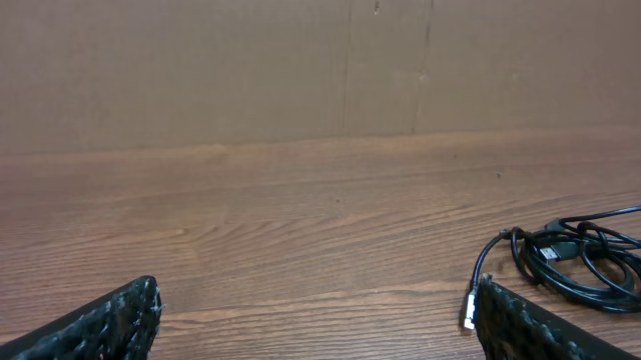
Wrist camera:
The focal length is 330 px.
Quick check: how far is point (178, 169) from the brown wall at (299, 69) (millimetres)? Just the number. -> 265
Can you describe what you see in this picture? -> A coiled black cable lies on the right side of a brown wood-grain surface in front of a plain greyish-brown vertical panel, with two dark gripper fingertips at the lower edges.
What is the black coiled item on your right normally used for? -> It is a cable, normally used to connect electronic devices for power or data.
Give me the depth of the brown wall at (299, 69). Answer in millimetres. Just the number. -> 571
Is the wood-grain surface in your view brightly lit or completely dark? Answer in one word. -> Bright
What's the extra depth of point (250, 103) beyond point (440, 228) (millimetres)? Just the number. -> 195
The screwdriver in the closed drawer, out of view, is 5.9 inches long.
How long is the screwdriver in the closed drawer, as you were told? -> The screwdriver is 5.9 inches long.
